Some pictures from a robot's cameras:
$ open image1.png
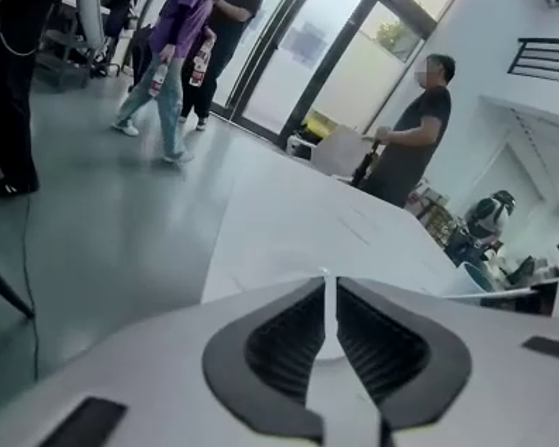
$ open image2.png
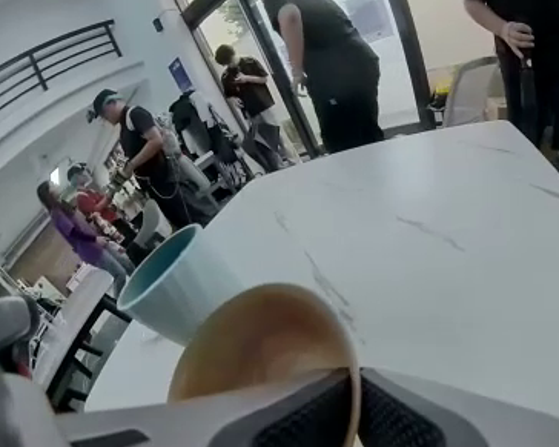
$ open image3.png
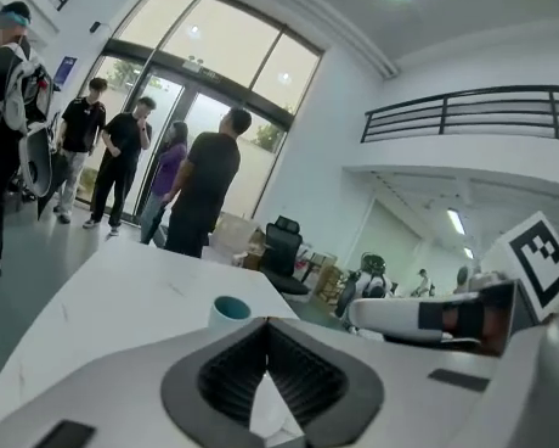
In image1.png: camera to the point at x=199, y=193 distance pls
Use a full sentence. From the look of it, the point at x=199, y=193 is 157 centimeters from the camera.
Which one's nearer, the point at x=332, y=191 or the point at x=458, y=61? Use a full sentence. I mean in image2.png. Depth-wise, of the point at x=332, y=191 and the point at x=458, y=61, the nearer is the point at x=332, y=191.
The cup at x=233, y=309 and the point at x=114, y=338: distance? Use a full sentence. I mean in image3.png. A straight line from the cup at x=233, y=309 to the point at x=114, y=338 would be 25 centimeters long.
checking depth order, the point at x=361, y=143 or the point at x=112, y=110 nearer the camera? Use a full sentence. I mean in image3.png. Looking at the point at x=361, y=143 and the point at x=112, y=110, the camera sits closer to the point at x=112, y=110.
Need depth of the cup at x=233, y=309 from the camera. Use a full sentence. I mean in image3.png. The cup at x=233, y=309 has a depth from the camera of 36 centimeters.
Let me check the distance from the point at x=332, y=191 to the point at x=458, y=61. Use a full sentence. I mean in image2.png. The point at x=458, y=61 lies at a distance from the point at x=332, y=191 of about 252 centimeters.
